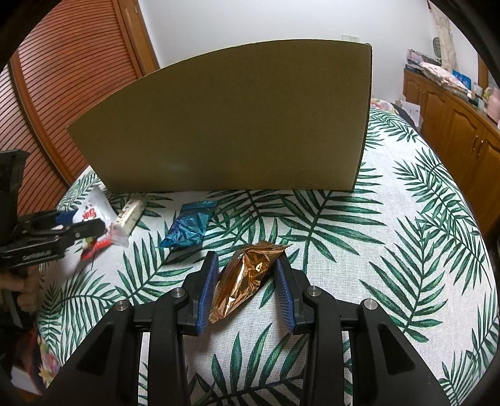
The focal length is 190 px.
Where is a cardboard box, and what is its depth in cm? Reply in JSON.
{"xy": [225, 122], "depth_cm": 12.5}
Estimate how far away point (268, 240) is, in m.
0.140
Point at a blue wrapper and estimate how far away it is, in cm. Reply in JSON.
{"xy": [189, 226], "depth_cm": 14.2}
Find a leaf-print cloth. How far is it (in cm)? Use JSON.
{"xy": [390, 250], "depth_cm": 11.0}
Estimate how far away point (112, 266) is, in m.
0.149
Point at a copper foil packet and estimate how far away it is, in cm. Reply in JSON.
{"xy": [246, 277], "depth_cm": 10.5}
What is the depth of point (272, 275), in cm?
12.1
